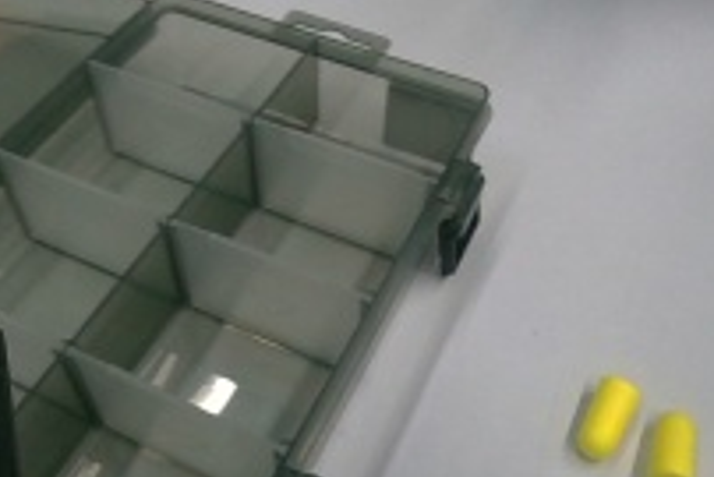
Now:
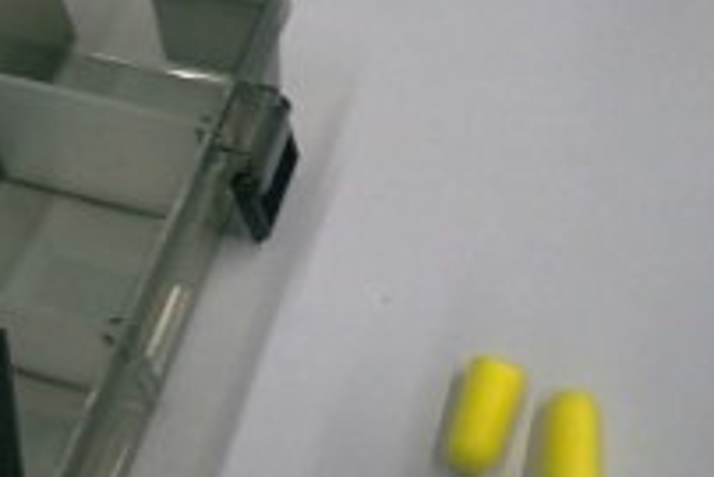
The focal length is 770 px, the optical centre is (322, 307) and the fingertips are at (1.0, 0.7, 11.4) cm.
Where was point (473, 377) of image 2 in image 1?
[600, 390]
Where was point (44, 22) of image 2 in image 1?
[301, 106]
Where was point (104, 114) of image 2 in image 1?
[361, 166]
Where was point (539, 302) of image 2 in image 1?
[653, 348]
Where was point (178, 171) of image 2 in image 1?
[401, 213]
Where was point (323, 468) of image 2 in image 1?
[480, 440]
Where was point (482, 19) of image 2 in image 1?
[623, 146]
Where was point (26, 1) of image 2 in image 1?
[297, 90]
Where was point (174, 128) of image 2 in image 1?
[410, 180]
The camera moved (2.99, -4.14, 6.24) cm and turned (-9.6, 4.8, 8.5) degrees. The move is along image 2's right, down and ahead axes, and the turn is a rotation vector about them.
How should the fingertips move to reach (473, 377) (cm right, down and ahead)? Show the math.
Same point in image 1: (600, 390)
Lens distortion: small
Corrected for the turn = (600, 390) rotated by (9.6, -4.8, -8.5) degrees = (529, 224)
Disparity in y = 224 − 377 = -153 px
Pixels from centre = 224 − 307 = -83 px
Depth = (focal length × move down − pixels from centre × move ahead) / disparity = (770 × (-4.14) − (-83) × 6.24) / (-153) = (-3187.8 − (-517.92)) / (-153) = -2669.88 / (-153) = 17.5 cm
Right of the camera = (x − centre x) × depth / focal length = (473 − 322) × 17.5 / 770 = 3.4 cm
Down from the camera = (y − centre y) × depth / focal length = (377 − 307) × 17.5 / 770 = 1.6 cm
Offset = (right, down, depth) − fingertips = (3.4, 1.6, 17.5) − (1.0, 0.7, 11.4) = (2.4, 0.9, 6.1) cm
Would closing now pinch that exact spot? no
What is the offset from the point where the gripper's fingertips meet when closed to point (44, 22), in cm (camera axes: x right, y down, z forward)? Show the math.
Same point in image 1: (301, 106)
Lens distortion: small
Corrected for the turn = (301, 106) rotated by (9.6, -4.8, -8.5) degrees = (191, -30)
Disparity in x = 191 − 44 = 147 px
Pixels from centre = 191 − 322 = -131 px
Depth = (focal length × move right − pixels from centre × move ahead) / disparity = (770 × 2.99 − (-131) × 6.24) / 147 = (2302.3 − (-817.44)) / 147 = 3119.74 / 147 = 21.2 cm
Right of the camera = (x − centre x) × depth / focal length = (44 − 322) × 21.2 / 770 = -7.7 cm
Down from the camera = (y − centre y) × depth / focal length = (22 − 307) × 21.2 / 770 = -7.8 cm
Offset = (right, down, depth) − fingertips = (-7.7, -7.8, 21.2) − (1.0, 0.7, 11.4) = (-8.7, -8.5, 9.8) cm
Would closing now pinch that exact spot? no
